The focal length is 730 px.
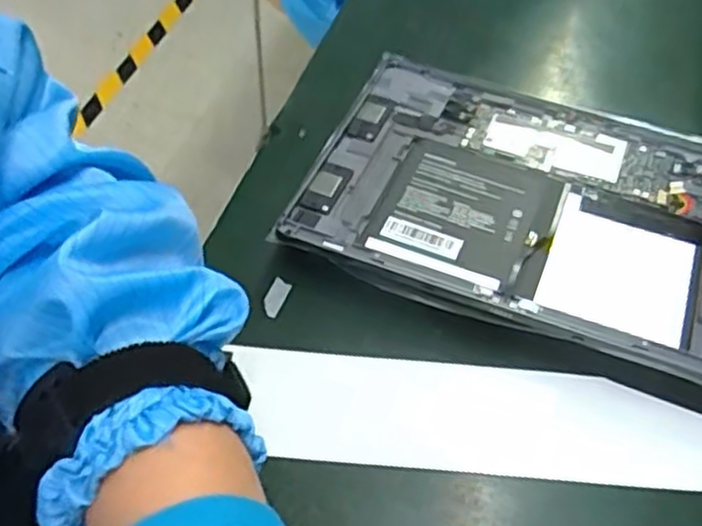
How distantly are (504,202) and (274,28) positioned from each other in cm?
126.0

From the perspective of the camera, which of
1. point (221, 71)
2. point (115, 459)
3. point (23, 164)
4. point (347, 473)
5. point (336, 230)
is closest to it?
point (115, 459)

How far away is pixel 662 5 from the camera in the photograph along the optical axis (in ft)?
1.941

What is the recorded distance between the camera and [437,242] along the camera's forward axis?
0.389m

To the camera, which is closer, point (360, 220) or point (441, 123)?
point (360, 220)

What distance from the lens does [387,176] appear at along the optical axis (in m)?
0.422

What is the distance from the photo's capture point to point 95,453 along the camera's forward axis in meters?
0.230

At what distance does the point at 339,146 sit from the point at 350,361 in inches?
5.28

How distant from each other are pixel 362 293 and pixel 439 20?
303 millimetres

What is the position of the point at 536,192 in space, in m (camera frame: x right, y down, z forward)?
(0.106, -0.040, 0.410)

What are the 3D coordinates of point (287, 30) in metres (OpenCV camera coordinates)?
(-0.130, -0.485, 1.534)

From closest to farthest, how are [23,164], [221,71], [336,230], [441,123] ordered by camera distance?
[23,164] → [336,230] → [441,123] → [221,71]

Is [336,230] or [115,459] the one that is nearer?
[115,459]

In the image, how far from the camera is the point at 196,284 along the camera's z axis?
273mm

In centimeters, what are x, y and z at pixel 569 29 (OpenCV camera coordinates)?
(16.9, -18.0, 54.9)

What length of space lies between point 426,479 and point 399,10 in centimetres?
40.3

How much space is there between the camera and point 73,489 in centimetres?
23.1

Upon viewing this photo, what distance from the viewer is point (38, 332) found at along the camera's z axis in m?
0.258

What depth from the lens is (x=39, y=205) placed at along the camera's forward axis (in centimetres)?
28.6

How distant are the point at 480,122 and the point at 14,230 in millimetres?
275

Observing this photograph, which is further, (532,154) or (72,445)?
(532,154)

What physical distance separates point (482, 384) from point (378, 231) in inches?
3.87

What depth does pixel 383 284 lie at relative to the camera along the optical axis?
1.236ft
